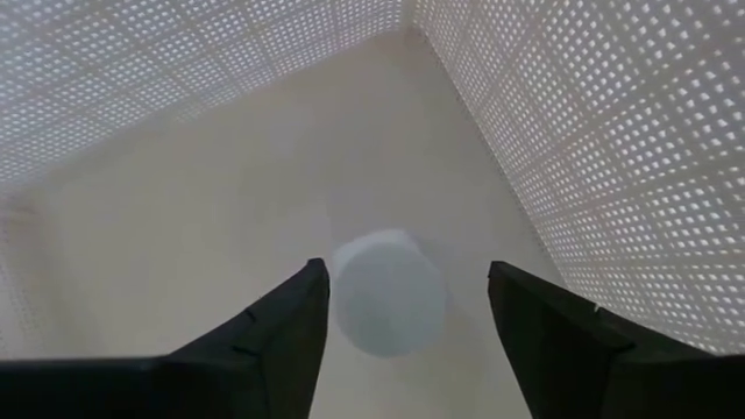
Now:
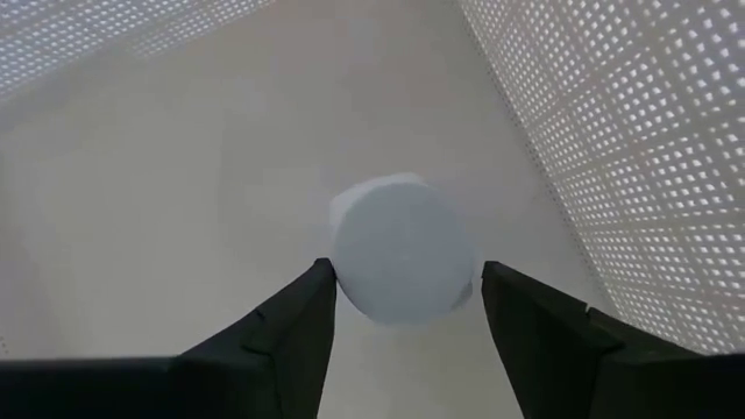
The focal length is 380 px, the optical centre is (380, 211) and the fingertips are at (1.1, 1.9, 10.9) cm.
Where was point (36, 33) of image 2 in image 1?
[100, 111]
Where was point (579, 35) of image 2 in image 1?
[575, 85]
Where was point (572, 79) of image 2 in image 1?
[567, 126]
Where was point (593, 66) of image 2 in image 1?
[590, 114]
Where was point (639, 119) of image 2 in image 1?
[637, 163]
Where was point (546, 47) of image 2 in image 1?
[540, 97]
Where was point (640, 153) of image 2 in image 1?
[640, 194]
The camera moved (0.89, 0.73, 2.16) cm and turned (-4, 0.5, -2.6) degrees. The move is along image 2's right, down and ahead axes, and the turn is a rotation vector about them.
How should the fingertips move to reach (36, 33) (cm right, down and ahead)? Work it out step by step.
Match in image 1: (100, 111)
Lens distortion: small
Without the rotation = (100, 111) rotated by (4, -0.5, 2.6) degrees = (94, 68)
Parallax in x = 94 - 36 = 58 px
Pixels from centre = 94 - 380 = -286 px
Depth = (focal length * move right - pixels from centre * move ahead) / parallax = (380 * 0.89 - (-286) * 2.16) / 58 = (338.2 - (-617.76)) / 58 = 955.96 / 58 = 16.5 cm
Right of the camera: about -15.1 cm
Down from the camera: about -7.9 cm
Offset = (right, down, depth) - fingertips = (-15.1, -7.9, 16.5) - (1.1, 1.9, 10.9) = (-16.2, -9.8, 5.6) cm
Would the fingertips close on that exact spot? no
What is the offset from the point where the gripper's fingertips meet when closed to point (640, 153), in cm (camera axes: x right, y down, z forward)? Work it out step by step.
Match in image 1: (640, 194)
Lens distortion: small
Without the rotation = (640, 194) rotated by (4, -0.5, 2.6) degrees = (637, 179)
Parallax in y = 179 - 153 = 26 px
Pixels from centre = 179 - 211 = -32 px
Depth = (focal length * move down - pixels from centre * move ahead) / parallax = (380 * 0.73 - (-32) * 2.16) / 26 = (277.4 - (-69.12)) / 26 = 346.52 / 26 = 13.3 cm
Right of the camera = (x - centre x) * depth / focal length = (640 - 380) * 13.3 / 380 = 9.1 cm
Down from the camera = (y - centre y) * depth / focal length = (153 - 211) * 13.3 / 380 = -2.0 cm
Offset = (right, down, depth) - fingertips = (9.1, -2.0, 13.3) - (1.1, 1.9, 10.9) = (8.0, -3.9, 2.4) cm
Would the fingertips close on that exact spot? no
